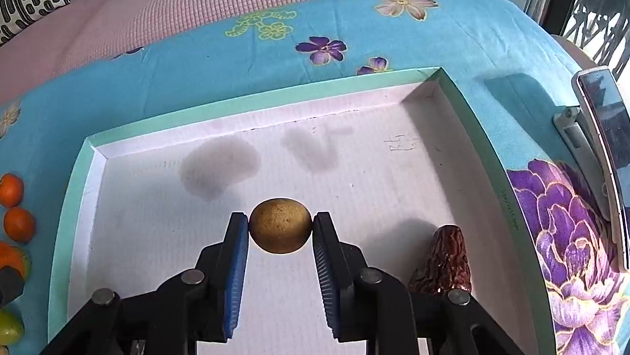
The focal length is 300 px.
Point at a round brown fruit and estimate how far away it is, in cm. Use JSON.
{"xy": [279, 223], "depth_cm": 11.3}
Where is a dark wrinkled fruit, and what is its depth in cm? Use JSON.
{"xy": [445, 271], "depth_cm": 11.5}
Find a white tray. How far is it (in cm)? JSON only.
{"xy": [389, 158], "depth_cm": 18.7}
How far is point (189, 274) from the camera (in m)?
0.077
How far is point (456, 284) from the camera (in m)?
0.107
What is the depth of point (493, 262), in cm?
13.1
